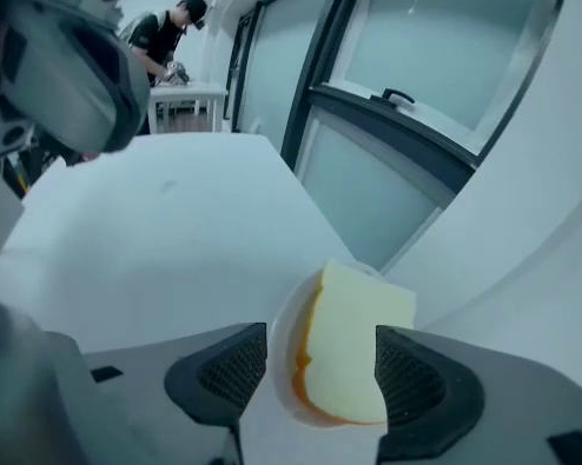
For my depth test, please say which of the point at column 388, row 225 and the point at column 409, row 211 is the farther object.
the point at column 388, row 225
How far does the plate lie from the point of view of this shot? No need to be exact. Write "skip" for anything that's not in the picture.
13 cm
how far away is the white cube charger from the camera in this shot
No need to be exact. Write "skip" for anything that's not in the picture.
skip
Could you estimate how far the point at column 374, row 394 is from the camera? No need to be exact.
11 cm
